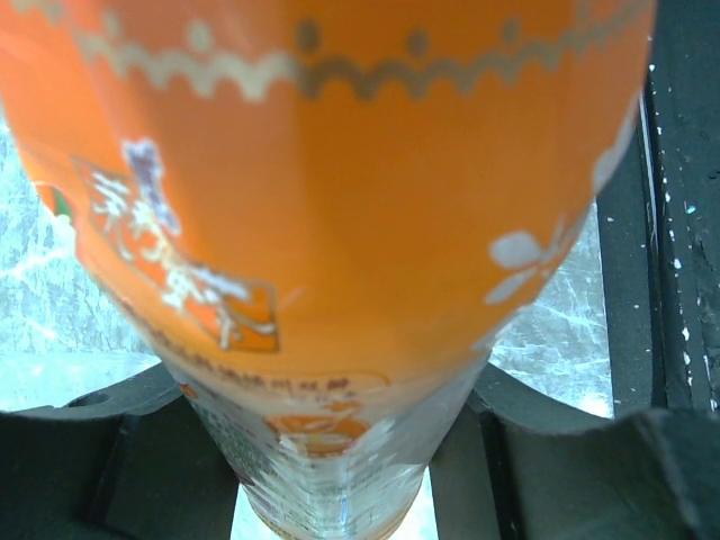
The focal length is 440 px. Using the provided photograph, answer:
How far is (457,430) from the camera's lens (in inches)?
3.34

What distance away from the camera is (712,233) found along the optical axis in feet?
0.786

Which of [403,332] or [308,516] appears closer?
[403,332]

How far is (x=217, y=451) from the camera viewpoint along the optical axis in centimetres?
9.9

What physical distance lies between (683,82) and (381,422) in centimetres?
30.1

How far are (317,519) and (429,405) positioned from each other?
51 millimetres

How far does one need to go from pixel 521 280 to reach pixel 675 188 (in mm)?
261

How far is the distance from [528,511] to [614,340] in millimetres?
225

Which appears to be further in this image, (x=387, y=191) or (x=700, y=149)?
(x=700, y=149)

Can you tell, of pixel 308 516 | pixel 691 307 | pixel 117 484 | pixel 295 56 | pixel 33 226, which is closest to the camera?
pixel 295 56

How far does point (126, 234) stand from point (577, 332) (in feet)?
0.841

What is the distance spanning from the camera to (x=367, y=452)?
2.85 inches

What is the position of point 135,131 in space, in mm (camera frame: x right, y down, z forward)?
(-20, -13, 39)

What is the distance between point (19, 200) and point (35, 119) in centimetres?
44.6

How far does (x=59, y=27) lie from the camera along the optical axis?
0.120 ft

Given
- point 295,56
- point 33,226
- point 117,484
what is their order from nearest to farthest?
1. point 295,56
2. point 117,484
3. point 33,226

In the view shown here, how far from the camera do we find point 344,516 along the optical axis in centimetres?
9.7

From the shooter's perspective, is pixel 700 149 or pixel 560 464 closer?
pixel 560 464

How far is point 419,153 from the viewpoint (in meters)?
0.040

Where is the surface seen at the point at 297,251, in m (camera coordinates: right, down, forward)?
(-0.006, -0.002, 0.043)

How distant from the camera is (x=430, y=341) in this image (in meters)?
0.052

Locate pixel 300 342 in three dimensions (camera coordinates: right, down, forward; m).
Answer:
(-0.006, 0.008, 0.049)

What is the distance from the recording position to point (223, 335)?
0.166 ft
